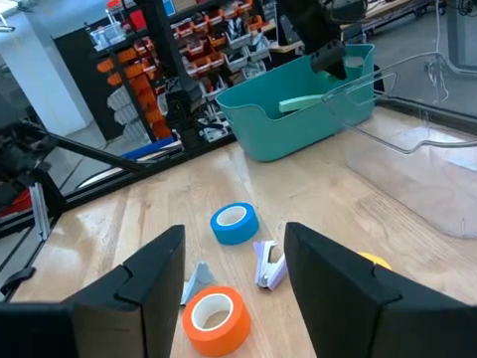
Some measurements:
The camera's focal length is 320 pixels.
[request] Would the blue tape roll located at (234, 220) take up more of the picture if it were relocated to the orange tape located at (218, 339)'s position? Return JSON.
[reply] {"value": "yes"}
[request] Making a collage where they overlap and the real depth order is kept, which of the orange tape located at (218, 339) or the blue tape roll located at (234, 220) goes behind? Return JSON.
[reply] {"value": "the blue tape roll"}
